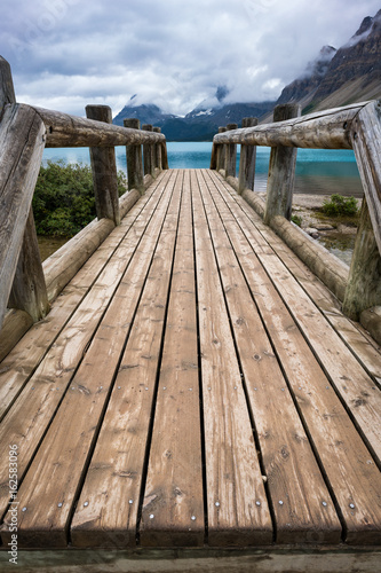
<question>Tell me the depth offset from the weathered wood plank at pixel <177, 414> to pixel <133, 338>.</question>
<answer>0.48 m</answer>
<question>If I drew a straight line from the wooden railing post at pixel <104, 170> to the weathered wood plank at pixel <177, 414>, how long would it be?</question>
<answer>2.96 m</answer>
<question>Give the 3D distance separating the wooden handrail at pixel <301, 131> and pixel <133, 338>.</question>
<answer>2.13 m</answer>
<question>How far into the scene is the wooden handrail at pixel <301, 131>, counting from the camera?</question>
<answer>3.15 m</answer>
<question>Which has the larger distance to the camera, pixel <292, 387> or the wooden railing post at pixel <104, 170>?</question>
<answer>the wooden railing post at pixel <104, 170></answer>
